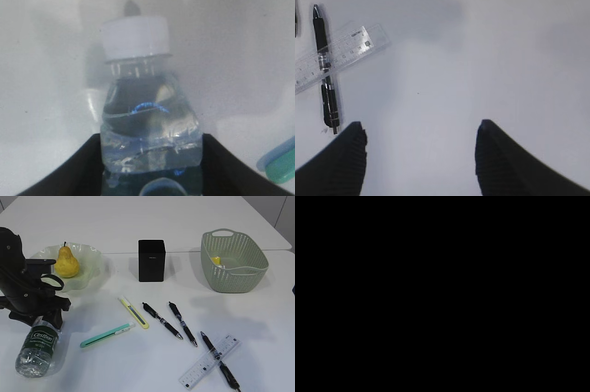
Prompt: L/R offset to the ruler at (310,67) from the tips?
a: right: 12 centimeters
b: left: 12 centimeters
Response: b

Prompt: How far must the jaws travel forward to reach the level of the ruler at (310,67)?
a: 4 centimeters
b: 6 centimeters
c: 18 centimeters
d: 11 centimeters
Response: c

